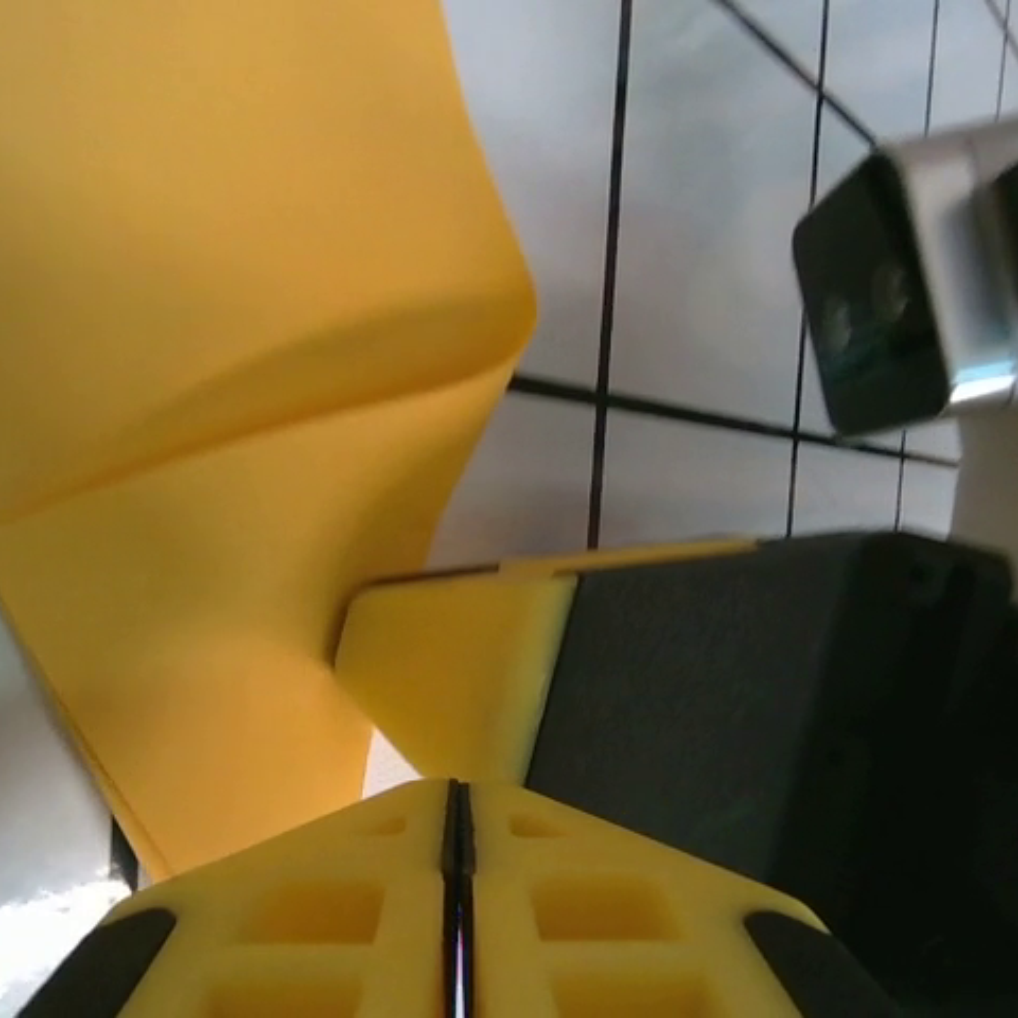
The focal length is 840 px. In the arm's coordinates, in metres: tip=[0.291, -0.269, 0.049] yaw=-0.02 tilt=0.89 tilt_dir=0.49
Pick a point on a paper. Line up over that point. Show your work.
Paper: at (200, 319)
Where the gripper would land: (254, 736)
Offset right in the picture ~ -0.007 m
Offset up in the picture ~ 0.059 m
Picture right, in the arm's axes = (cos(yaw), sin(yaw)) = (cos(-0.02), sin(-0.02)) = (1.000, -0.020)
Picture up, in the arm's axes = (-sin(yaw), cos(yaw)) = (0.020, 1.000)
Move = offset right * picture right + offset up * picture up = -0.007 * (1.000, -0.020) + 0.059 * (0.020, 1.000) = (-0.006, 0.059) m
Goal = tip + move = (0.291, -0.269) + (-0.006, 0.059) = (0.285, -0.210) m
Distance to move = sqrt((-0.006)**2 + 0.059**2) = 0.059 m
Lined up to begin with (within 0.02 m)? 0.059 >= 0.02, so no
